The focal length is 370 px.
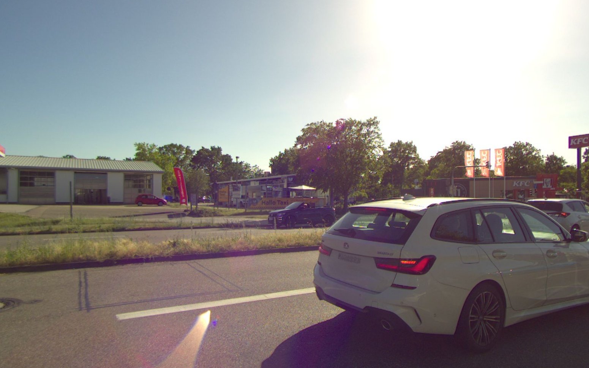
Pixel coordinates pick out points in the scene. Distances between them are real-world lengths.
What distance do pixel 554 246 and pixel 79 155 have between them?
6568 cm

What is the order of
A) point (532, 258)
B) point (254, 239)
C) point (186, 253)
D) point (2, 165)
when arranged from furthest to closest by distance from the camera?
point (2, 165), point (254, 239), point (186, 253), point (532, 258)

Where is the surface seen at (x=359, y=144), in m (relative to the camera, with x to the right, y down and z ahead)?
(5.82, -3.32, 33.20)

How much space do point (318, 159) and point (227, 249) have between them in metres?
22.4

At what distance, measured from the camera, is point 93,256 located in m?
7.52

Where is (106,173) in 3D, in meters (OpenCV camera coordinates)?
(-25.94, -1.40, 51.56)

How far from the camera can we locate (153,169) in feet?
178

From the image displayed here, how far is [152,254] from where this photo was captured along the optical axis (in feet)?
26.6

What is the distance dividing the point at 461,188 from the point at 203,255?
251 feet

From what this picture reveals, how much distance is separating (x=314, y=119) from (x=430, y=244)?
28461 mm

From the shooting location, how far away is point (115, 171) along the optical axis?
52.1m

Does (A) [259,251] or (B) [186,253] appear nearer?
(B) [186,253]

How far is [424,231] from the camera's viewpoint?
3519mm

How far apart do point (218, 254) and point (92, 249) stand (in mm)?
2599

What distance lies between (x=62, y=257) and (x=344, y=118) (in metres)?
27.8

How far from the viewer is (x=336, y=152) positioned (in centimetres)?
3131

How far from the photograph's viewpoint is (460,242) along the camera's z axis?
143 inches

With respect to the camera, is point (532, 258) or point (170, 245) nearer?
point (532, 258)

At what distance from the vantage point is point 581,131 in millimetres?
78827

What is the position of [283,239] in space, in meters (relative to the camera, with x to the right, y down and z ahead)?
(-0.29, 1.44, 10.10)

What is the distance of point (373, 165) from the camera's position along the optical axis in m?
33.8

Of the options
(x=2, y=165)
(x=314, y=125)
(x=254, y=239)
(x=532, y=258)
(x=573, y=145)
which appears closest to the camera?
(x=532, y=258)

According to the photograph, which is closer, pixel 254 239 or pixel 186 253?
pixel 186 253
